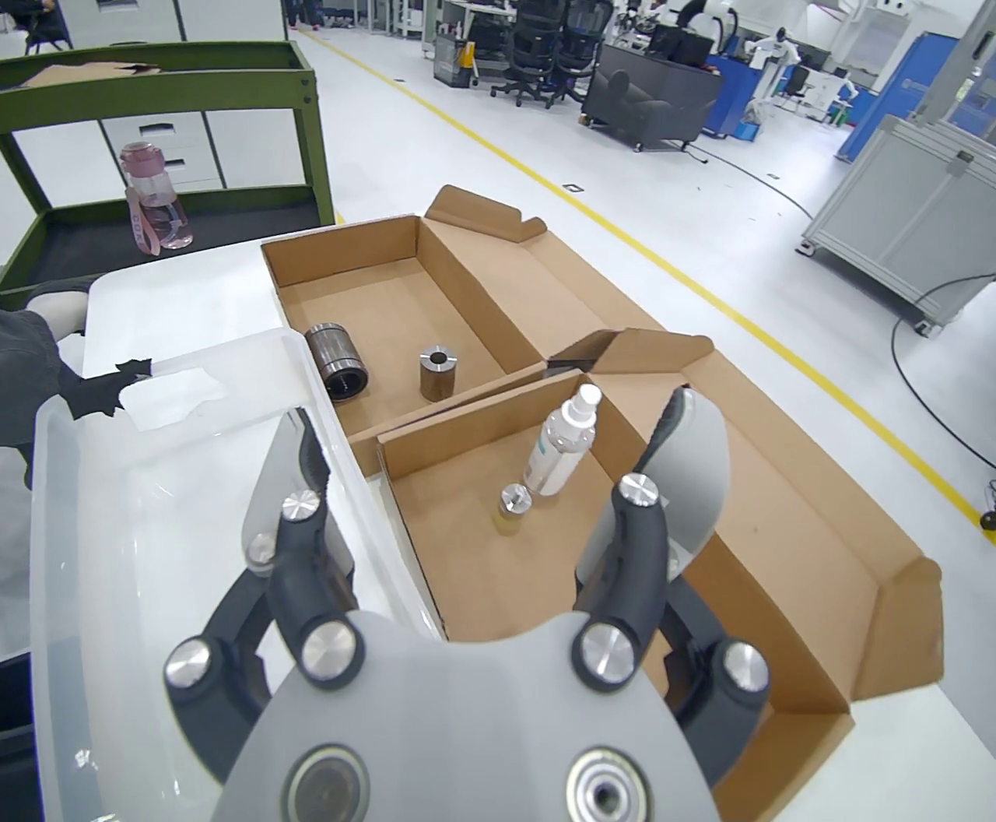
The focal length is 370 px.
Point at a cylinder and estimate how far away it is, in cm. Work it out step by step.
Position in the image: (344, 375)
Edges: (319, 323), (354, 395)
Span in the image = √((354 − 319)² + (395 − 323)²) = 80 px
True span ≈ 8.4 cm
Distance = focal length × true span ÷ span in the image = 370 × 8.4 ÷ 80 = 38.9 cm
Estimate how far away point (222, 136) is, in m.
1.44
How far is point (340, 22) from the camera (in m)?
4.88
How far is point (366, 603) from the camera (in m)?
0.28
